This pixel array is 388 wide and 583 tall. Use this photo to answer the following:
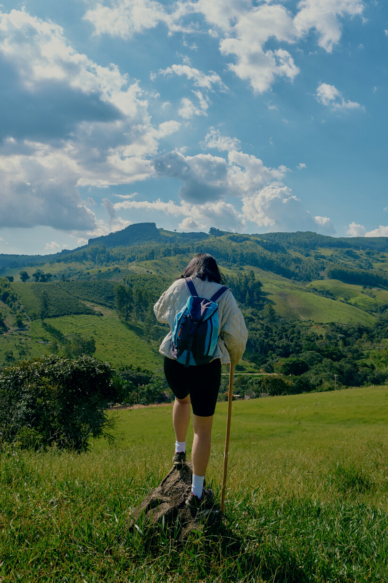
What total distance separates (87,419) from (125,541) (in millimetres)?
18197

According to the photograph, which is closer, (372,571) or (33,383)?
(372,571)

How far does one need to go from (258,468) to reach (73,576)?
2.82 metres

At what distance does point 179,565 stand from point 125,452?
8.14ft

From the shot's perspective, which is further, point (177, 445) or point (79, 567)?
point (177, 445)

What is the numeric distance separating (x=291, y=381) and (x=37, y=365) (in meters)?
57.9

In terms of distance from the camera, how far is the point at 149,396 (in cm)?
6259

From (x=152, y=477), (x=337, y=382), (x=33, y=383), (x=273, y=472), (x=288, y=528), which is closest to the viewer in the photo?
(x=288, y=528)

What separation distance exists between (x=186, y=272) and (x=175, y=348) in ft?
2.61

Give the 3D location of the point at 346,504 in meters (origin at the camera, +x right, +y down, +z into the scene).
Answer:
(1.55, 2.16, 3.06)

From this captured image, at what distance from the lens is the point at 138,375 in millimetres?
68875

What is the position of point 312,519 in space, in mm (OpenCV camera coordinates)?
(1054, 2015, 2668)

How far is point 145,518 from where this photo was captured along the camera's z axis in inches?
94.2

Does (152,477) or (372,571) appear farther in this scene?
(152,477)

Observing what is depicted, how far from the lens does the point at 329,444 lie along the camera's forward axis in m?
12.1

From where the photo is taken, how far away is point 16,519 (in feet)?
7.97

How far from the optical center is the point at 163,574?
2.00 meters

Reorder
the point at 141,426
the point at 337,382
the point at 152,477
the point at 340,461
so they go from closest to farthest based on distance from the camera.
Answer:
the point at 152,477
the point at 340,461
the point at 141,426
the point at 337,382

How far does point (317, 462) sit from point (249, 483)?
404 centimetres

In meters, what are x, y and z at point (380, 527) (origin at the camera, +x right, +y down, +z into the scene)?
(1.62, 2.04, 2.60)

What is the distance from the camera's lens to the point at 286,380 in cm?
6356

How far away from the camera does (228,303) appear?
2.79 m

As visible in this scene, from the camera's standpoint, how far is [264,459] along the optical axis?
242 inches
